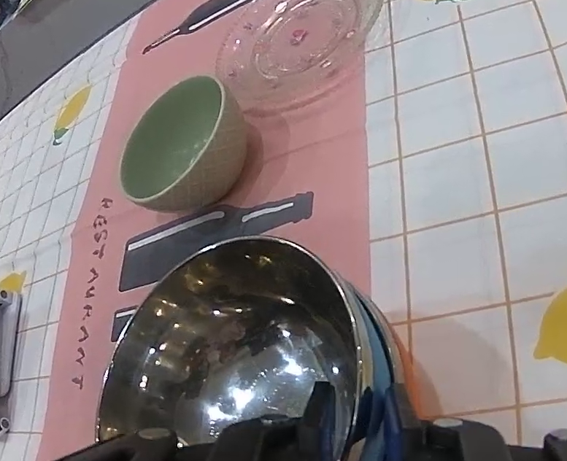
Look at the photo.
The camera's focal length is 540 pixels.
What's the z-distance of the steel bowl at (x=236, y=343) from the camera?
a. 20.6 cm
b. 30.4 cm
a
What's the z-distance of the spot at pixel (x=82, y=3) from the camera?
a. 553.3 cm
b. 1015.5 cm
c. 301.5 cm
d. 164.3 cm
d
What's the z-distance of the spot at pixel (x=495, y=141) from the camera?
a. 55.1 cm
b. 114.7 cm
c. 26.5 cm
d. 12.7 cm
c
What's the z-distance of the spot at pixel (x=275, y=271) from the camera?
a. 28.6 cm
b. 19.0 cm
b
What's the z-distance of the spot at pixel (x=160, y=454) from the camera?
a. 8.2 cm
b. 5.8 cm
a
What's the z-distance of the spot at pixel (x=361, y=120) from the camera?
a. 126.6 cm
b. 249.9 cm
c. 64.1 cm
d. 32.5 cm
d
